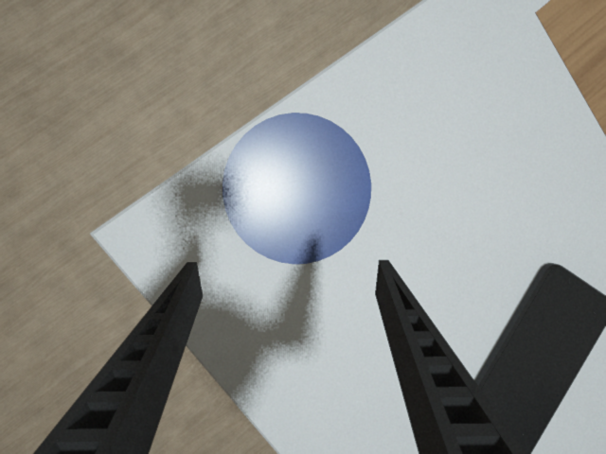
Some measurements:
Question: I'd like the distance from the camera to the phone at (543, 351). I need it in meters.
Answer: 0.268 m

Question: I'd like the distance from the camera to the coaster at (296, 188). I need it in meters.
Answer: 0.229 m

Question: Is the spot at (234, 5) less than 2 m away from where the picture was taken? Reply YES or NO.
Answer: YES

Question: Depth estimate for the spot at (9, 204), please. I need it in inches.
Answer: 36.7 in

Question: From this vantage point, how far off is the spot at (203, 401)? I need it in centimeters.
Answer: 106.8 cm

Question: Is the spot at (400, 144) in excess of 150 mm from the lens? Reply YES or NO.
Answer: YES

